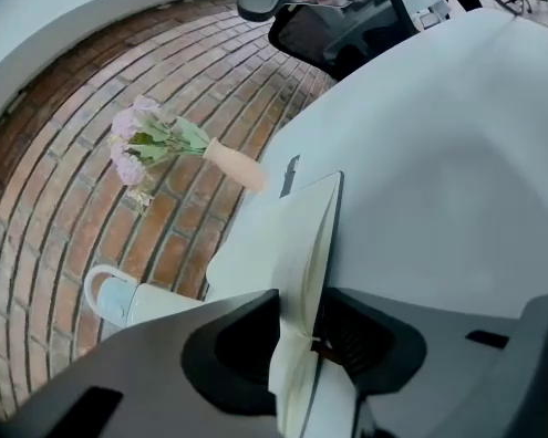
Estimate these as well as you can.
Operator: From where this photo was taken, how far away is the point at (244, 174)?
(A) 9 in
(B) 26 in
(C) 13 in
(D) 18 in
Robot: C
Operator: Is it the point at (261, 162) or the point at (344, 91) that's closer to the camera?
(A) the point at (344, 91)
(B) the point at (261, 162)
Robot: A
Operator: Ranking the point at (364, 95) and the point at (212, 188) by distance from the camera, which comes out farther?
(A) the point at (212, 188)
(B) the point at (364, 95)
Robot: A
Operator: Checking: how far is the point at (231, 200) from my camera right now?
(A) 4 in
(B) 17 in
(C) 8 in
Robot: B
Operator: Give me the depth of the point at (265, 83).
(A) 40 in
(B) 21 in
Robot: B
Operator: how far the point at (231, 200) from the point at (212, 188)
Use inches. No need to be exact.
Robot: 2 in
